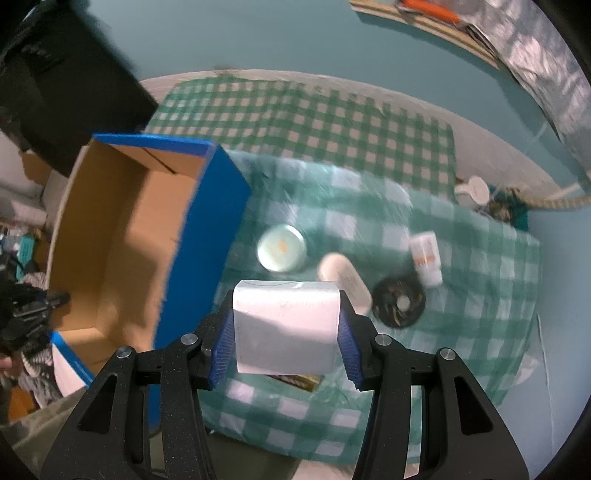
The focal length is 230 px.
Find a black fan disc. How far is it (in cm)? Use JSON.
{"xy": [399, 303], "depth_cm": 20.5}
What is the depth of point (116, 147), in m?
0.23
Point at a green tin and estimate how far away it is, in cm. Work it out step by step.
Pixel: (283, 248)
Edge pixels: (257, 249), (306, 247)
Apparent size = √((306 - 257)² + (249 - 247)²) = 49 px
Actual size ≈ 4.3 cm
Distance = focal length × actual size / apparent size = 230 × 4.3 / 49 = 20.2 cm
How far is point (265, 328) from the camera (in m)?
0.10
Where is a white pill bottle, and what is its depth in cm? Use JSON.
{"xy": [427, 259], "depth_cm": 20.7}
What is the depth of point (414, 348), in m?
0.22
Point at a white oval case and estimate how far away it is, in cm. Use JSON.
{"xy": [345, 281], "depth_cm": 21.9}
